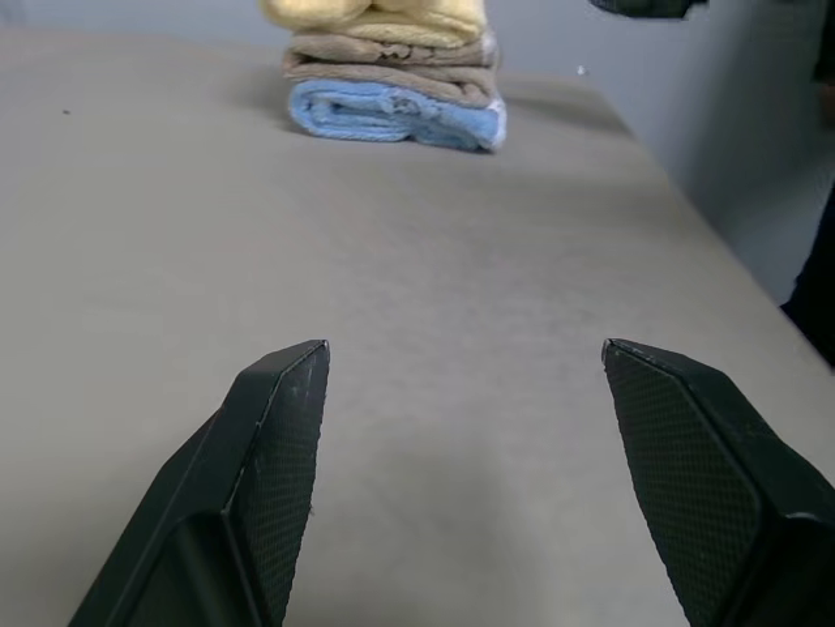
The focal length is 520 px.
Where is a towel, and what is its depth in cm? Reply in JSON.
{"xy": [462, 85], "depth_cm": 37.9}
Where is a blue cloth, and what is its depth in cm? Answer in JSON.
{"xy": [337, 110], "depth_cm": 38.3}
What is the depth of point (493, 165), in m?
0.372
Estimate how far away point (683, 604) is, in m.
0.073
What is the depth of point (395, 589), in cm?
12.0
